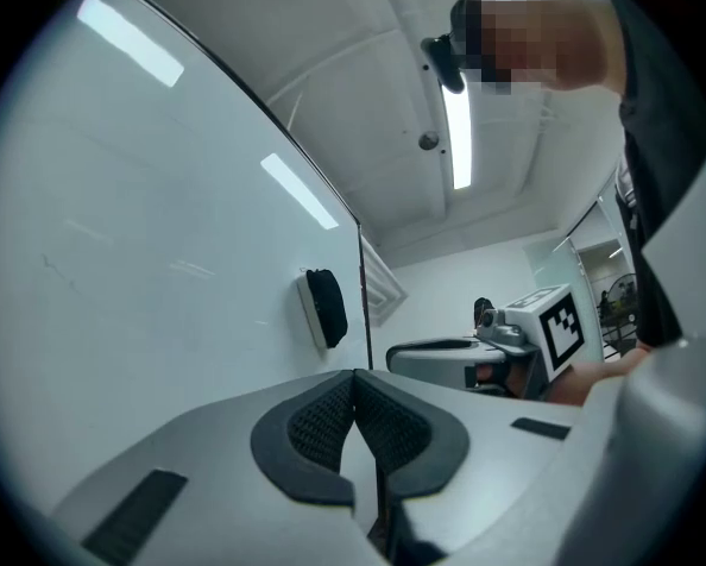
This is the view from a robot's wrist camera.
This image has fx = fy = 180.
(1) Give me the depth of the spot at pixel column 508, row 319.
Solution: The z-distance from the camera to the spot at pixel column 508, row 319 is 152 millimeters.
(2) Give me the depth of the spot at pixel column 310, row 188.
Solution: The z-distance from the camera to the spot at pixel column 310, row 188 is 382 millimeters.
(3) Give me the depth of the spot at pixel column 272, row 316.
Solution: The z-distance from the camera to the spot at pixel column 272, row 316 is 215 millimeters.
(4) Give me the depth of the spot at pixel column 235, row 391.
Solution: The z-distance from the camera to the spot at pixel column 235, row 391 is 142 millimeters.
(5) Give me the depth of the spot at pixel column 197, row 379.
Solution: The z-distance from the camera to the spot at pixel column 197, row 379 is 115 millimeters.
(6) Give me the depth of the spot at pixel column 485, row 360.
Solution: The z-distance from the camera to the spot at pixel column 485, row 360 is 116 millimeters.
